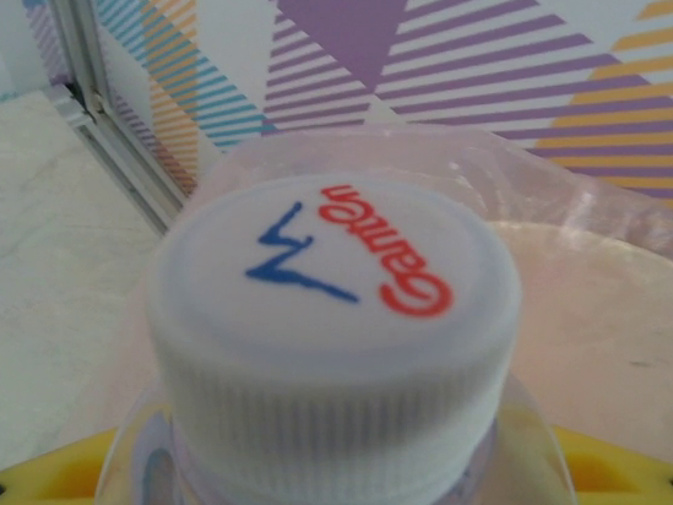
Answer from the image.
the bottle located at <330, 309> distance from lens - 6.0 cm
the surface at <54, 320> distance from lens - 40.7 cm
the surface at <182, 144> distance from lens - 51.1 cm
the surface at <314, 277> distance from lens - 6.5 cm
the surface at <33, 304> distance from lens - 41.1 cm
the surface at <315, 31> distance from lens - 27.9 cm
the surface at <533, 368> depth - 18.8 cm
